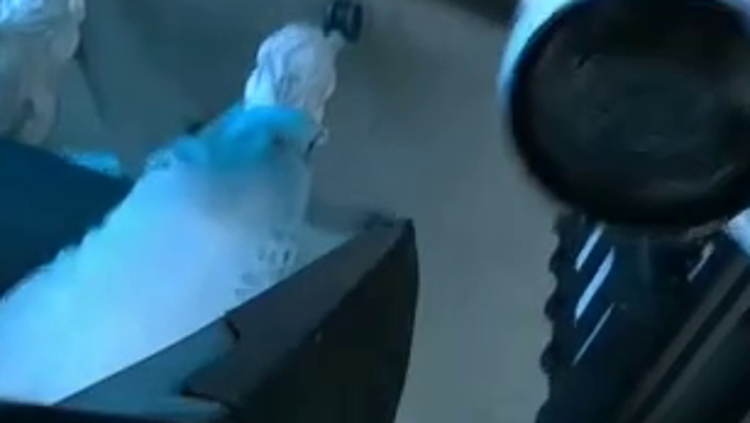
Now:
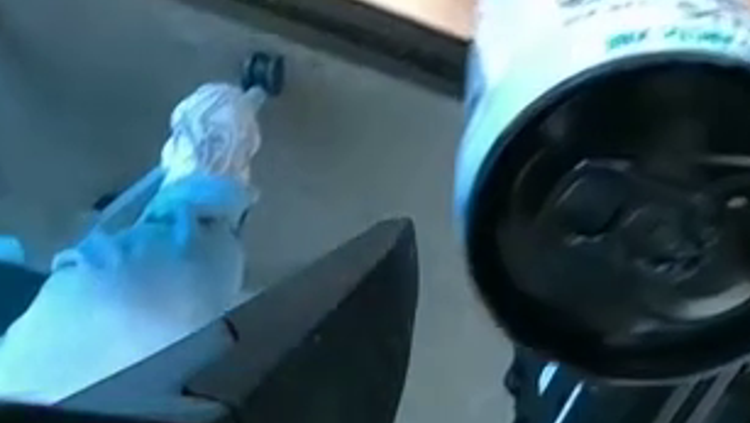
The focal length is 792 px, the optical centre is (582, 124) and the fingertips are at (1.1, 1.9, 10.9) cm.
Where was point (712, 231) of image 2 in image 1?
[690, 124]
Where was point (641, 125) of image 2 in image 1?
[635, 35]
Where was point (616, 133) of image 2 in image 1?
[623, 37]
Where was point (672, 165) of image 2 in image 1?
[661, 70]
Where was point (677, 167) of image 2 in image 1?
[665, 72]
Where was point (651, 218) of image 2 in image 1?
[645, 107]
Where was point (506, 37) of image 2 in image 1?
out of view
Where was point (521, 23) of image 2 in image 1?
out of view
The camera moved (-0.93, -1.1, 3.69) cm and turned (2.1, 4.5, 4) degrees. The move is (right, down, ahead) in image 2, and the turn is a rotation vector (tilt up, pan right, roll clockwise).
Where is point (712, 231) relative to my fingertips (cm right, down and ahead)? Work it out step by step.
Match in image 1: (690, 124)
Lens distortion: small
With the camera's turn undone = (690, 124) rotated by (-2.1, -4.5, -4) degrees = (628, 148)
Shift in x = 628 − 712 = -84 px
Pixels from centre = 628 − 582 = 46 px
Depth = (focal length × move right − pixels from centre × move ahead) / shift = (792 × (-0.93) − 46 × 3.69) / (-84) = (-736.56 − 169.74) / (-84) = -906.3 / (-84) = 10.8 cm
Right of the camera = (x − centre x) × depth / focal length = (712 − 582) × 10.8 / 792 = 1.8 cm
Down from the camera = (y − centre y) × depth / focal length = (231 − 124) × 10.8 / 792 = 1.5 cm
Offset = (right, down, depth) − fingertips = (1.8, 1.5, 10.8) − (1.1, 1.9, 10.9) = (0.7, -0.4, -0.1) cm
If I closed now, would that point be between the fingertips? yes
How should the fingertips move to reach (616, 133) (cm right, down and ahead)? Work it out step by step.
Match in image 1: (623, 37)
Lens distortion: small
With the camera's turn undone = (623, 37) rotated by (-2.1, -4.5, -4) degrees = (556, 66)
Shift in y = 66 − 133 = -67 px
Pixels from centre = 66 − 124 = -58 px
Depth = (focal length × move down − pixels from centre × move ahead) / shift = (792 × (-1.1) − (-58) × 3.69) / (-67) = (-871.2 − (-214.02)) / (-67) = -657.18 / (-67) = 9.8 cm
Right of the camera = (x − centre x) × depth / focal length = (616 − 582) × 9.8 / 792 = 0.4 cm
Down from the camera = (y − centre y) × depth / focal length = (133 − 124) × 9.8 / 792 = 0.1 cm
Offset = (right, down, depth) − fingertips = (0.4, 0.1, 9.8) − (1.1, 1.9, 10.9) = (-0.7, -1.8, -1.1) cm
If I closed now, would that point be between the fingertips? no
